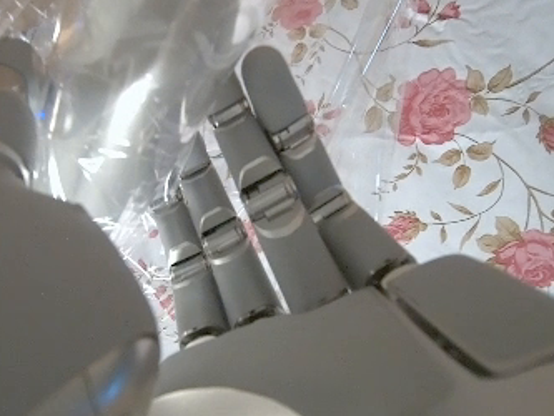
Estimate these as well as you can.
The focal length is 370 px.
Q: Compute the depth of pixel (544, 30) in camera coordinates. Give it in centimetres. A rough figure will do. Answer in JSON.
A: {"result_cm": 46}
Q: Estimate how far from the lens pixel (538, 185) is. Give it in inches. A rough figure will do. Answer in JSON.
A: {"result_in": 18}
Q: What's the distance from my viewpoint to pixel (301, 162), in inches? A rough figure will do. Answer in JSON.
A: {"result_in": 5}
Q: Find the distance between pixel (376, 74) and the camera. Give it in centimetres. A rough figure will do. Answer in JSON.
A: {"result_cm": 49}
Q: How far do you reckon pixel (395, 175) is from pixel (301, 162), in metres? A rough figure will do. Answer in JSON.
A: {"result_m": 0.39}
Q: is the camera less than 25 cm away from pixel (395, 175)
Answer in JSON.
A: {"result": false}
